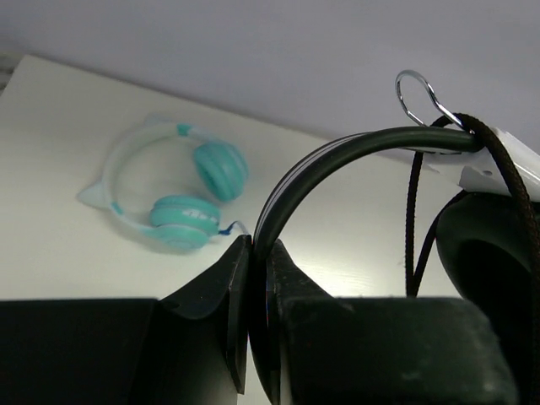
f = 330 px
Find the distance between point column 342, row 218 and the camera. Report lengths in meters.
~0.542 meters.
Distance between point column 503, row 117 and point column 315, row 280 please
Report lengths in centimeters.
~36.4 centimeters.
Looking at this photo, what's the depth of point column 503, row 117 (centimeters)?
~47.6 centimeters.
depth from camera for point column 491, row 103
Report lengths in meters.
~0.454 meters.
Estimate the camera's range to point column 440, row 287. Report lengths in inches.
~21.6 inches.
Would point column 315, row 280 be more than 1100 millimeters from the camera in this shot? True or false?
False.
